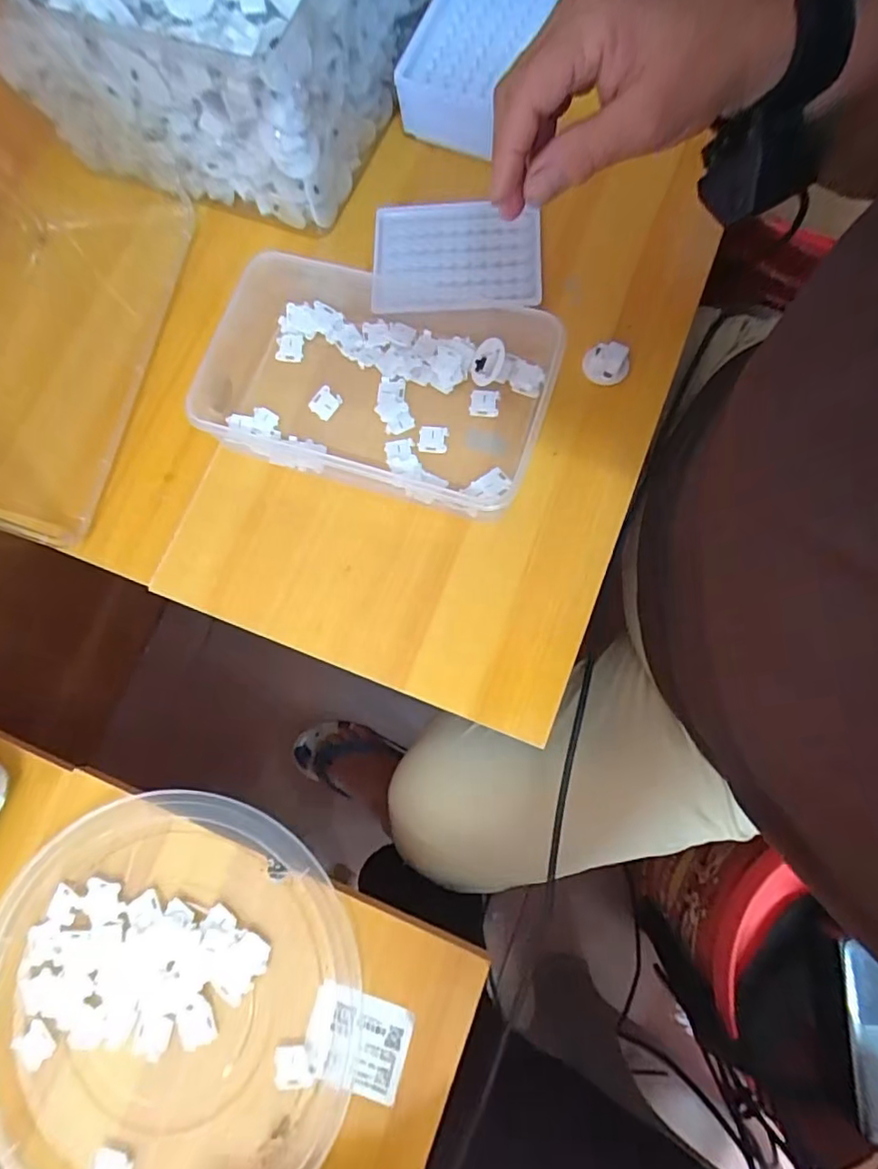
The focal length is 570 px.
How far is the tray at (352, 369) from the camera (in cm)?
40.6
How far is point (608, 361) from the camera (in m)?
0.400
